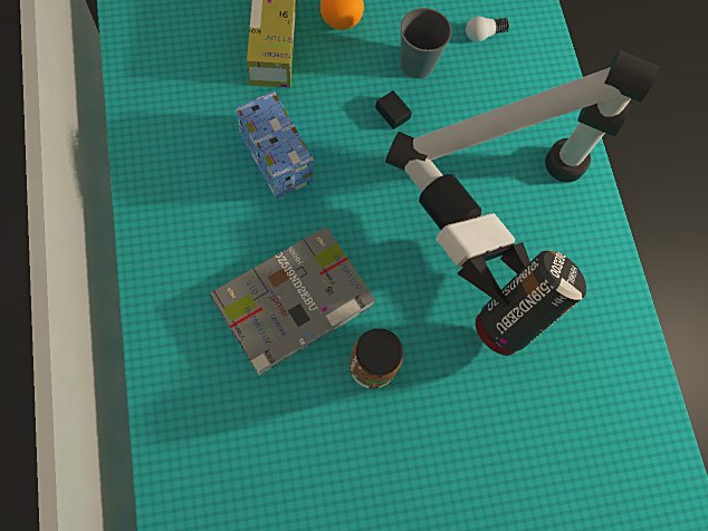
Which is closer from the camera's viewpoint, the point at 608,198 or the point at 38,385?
the point at 38,385

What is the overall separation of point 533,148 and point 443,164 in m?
0.157

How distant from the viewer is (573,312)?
115.1 centimetres

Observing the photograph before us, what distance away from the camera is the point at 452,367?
1110mm

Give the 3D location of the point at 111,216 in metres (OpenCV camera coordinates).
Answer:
(-0.457, -0.091, 1.386)

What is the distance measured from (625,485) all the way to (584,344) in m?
0.213

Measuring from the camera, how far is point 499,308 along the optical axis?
103.1 cm

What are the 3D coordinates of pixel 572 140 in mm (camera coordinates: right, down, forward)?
(340, -196, 1147)

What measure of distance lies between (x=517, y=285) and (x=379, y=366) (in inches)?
8.66

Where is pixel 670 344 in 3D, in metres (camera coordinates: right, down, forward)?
(0.845, 0.210, 1.967)

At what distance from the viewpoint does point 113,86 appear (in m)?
1.224

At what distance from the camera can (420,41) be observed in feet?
4.157

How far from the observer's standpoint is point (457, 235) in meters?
1.030

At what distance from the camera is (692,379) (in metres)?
1.939

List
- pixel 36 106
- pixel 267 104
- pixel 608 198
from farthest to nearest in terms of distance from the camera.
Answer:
pixel 608 198 > pixel 267 104 > pixel 36 106

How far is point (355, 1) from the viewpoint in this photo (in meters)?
1.238

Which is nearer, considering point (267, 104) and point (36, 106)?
point (36, 106)

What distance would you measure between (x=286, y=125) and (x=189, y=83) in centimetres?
22.2

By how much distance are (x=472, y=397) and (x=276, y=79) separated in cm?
60.5

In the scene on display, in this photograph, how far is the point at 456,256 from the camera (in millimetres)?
1031

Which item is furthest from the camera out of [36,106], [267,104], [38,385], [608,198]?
[608,198]

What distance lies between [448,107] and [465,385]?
475mm

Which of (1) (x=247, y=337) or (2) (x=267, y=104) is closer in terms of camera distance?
(1) (x=247, y=337)
